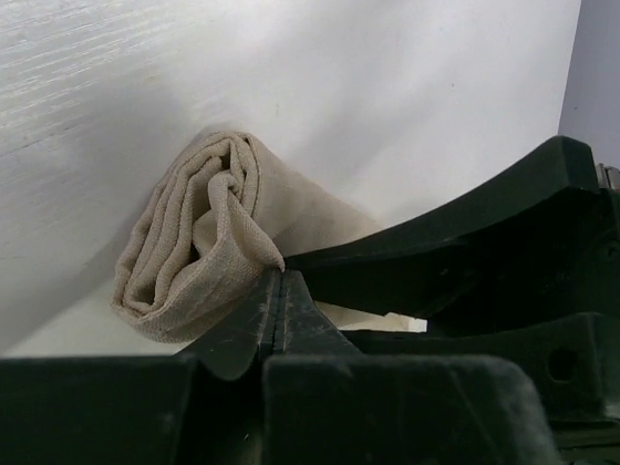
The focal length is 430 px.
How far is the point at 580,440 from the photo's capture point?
0.104 meters

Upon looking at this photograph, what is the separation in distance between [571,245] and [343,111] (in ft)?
0.429

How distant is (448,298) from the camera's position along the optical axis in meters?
0.166

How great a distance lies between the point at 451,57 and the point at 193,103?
0.656 ft

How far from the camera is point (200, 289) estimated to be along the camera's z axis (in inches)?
5.09

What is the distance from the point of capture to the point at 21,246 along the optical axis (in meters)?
0.124

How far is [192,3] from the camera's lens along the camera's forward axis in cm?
14.0

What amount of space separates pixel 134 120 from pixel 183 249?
4.5 centimetres

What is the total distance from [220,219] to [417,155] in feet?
0.625

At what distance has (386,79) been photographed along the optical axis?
0.236 meters

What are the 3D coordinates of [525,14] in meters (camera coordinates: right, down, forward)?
(0.177, -0.179, 0.355)

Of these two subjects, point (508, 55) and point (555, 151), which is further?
point (508, 55)

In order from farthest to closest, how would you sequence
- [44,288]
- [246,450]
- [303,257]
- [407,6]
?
[407,6] → [303,257] → [44,288] → [246,450]

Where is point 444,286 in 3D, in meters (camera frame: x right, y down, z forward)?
(0.049, 0.019, 0.158)

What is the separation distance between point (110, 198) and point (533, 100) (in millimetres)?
434

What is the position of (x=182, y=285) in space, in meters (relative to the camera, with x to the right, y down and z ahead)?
(-0.038, 0.016, 0.129)

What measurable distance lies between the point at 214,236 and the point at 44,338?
0.213 ft

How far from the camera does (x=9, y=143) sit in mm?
114

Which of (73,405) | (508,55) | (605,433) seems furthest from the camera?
(508,55)

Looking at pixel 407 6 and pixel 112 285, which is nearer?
pixel 112 285

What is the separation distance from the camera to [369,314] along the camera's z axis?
195mm

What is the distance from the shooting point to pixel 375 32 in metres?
0.217
